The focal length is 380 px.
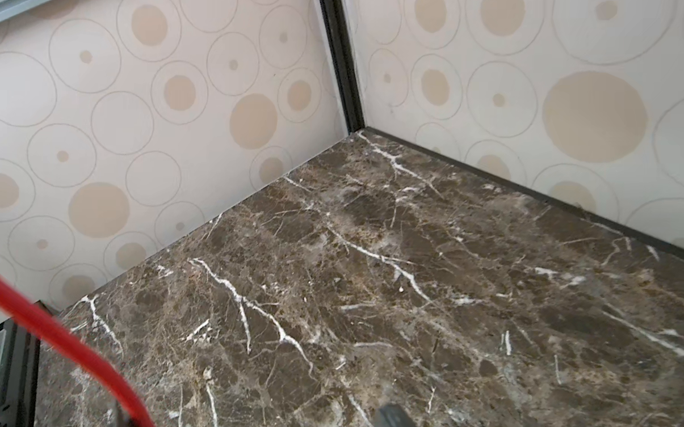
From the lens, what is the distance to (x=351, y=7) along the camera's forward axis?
72.6 cm

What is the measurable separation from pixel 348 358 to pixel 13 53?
0.610 m

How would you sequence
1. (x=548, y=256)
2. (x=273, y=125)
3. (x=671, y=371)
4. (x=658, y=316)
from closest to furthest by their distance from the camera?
1. (x=671, y=371)
2. (x=658, y=316)
3. (x=548, y=256)
4. (x=273, y=125)

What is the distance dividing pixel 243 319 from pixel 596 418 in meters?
0.360

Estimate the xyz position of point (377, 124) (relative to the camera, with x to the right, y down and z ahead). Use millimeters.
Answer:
(66, -177, 839)

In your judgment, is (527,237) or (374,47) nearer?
(527,237)

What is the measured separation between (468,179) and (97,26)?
61.0cm

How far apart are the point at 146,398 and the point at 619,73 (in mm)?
627

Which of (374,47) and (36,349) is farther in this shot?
(374,47)

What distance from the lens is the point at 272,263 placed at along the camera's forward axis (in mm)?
570

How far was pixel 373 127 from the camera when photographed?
0.854m

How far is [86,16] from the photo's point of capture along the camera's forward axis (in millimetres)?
512

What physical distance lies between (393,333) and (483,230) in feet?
0.609

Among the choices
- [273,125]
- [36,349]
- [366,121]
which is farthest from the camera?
[366,121]

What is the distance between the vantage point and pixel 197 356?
0.468 meters

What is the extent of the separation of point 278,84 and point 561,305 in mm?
563

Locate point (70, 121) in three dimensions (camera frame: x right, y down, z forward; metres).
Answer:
(-0.444, -0.142, 0.546)

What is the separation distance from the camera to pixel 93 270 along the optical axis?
0.657m

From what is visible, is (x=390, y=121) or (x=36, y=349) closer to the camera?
(x=36, y=349)

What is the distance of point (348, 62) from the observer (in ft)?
2.602

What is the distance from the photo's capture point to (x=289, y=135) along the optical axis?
806 mm

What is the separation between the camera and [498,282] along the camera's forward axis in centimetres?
47.8

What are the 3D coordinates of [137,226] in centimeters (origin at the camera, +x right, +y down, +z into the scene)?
(-39.6, 2.4, 67.8)
